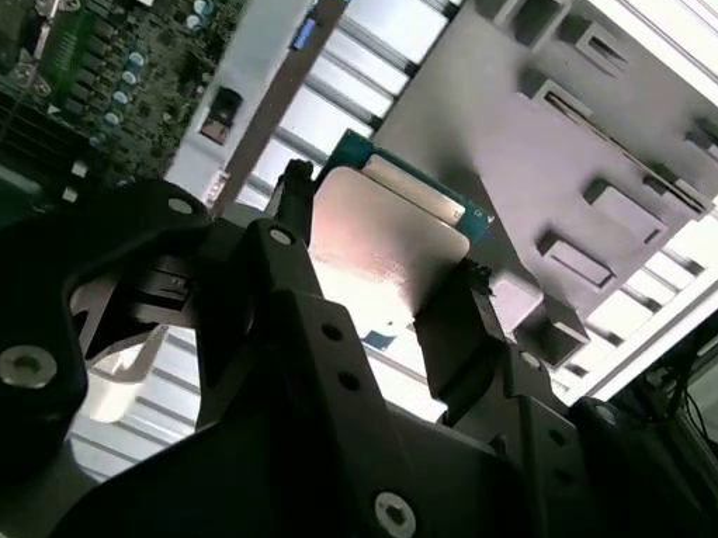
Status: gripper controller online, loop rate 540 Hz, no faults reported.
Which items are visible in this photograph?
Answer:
A black robotic gripper, a metal-topped chip with a green edge, a grey tray with raised compartments, a green circuit board and a ribbed pale surface are visible.
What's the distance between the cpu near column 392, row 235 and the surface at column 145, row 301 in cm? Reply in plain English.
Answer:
In the real scene, the cpu near column 392, row 235 and the surface at column 145, row 301 are separated by 6.5 cm, point to point.
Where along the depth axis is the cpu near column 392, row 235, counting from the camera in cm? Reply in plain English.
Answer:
Looking through the camera, the cpu near column 392, row 235 is about 14.3 cm away.
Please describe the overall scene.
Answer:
A black gripper with two fingers holds a metal-topped chip near the centre of the view. Behind it are a grey tray with raised compartments and a ribbed pale surface, while a green circuit board occupies the upper left corner.
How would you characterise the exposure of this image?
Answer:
The image has strong contrast, with some bright areas washed out and the dark foreground lacking detail.
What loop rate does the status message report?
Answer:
The status message reports a loop rate of 540 Hz.
